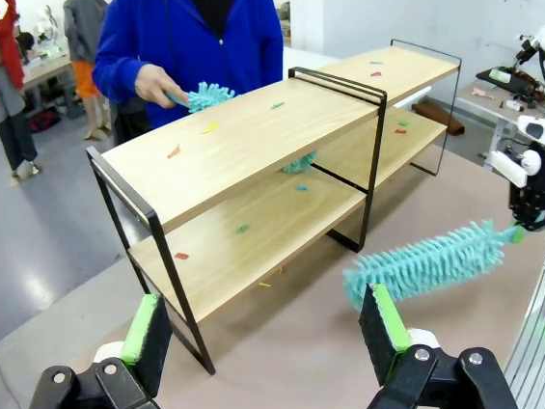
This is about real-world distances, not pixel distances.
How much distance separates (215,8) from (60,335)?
5.389ft

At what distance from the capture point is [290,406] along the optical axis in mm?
497

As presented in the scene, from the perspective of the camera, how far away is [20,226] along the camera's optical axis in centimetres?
217.1

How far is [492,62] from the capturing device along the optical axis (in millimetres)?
2607

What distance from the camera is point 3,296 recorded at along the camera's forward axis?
1.665 m

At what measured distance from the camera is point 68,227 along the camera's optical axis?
2.141 m

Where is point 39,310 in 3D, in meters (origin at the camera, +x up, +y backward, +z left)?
(-0.591, -1.601, 1.313)

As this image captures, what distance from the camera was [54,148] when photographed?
3.055 metres

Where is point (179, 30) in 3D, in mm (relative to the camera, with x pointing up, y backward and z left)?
(413, -739, 217)

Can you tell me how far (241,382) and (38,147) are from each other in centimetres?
366.3

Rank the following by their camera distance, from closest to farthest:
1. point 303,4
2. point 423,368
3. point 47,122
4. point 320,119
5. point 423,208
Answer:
point 423,368
point 320,119
point 423,208
point 303,4
point 47,122

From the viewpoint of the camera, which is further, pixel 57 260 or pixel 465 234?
pixel 57 260

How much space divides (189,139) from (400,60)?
55.4 centimetres

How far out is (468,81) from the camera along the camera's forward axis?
2.857 meters

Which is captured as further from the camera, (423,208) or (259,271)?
(423,208)

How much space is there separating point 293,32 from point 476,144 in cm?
191.2

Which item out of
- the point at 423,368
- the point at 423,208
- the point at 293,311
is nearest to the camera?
the point at 423,368

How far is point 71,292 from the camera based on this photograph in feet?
5.524

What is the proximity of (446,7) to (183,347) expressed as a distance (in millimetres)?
3368

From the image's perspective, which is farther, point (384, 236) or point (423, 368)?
point (384, 236)

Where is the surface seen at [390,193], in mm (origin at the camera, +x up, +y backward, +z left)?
(30, -905, -316)

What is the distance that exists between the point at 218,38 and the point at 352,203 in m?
0.508

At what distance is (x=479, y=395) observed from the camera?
7.3cm
